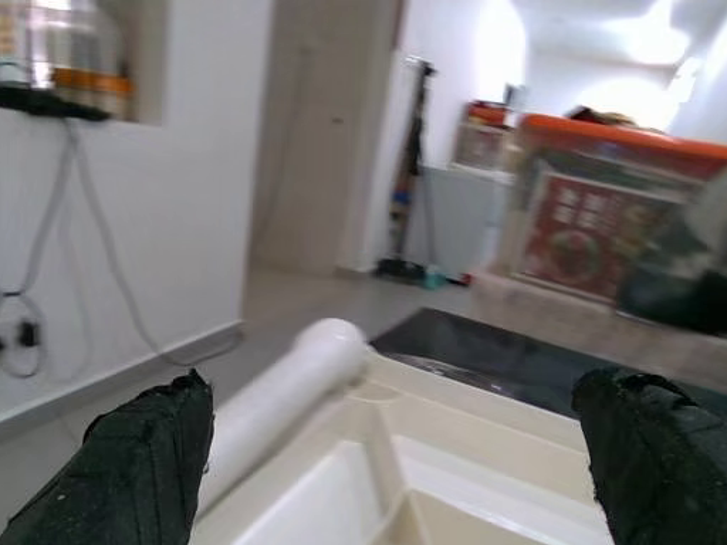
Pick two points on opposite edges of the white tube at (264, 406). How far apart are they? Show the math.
Physical span ≈ 3.2 cm
Edge pixels: (247, 386), (285, 429)
Span in pixels = sqrt((285 - 247)^2 + (429 - 386)^2) = 57 px
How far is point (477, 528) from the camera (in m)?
0.272
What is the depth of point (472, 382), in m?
0.542
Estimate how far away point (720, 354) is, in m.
0.915
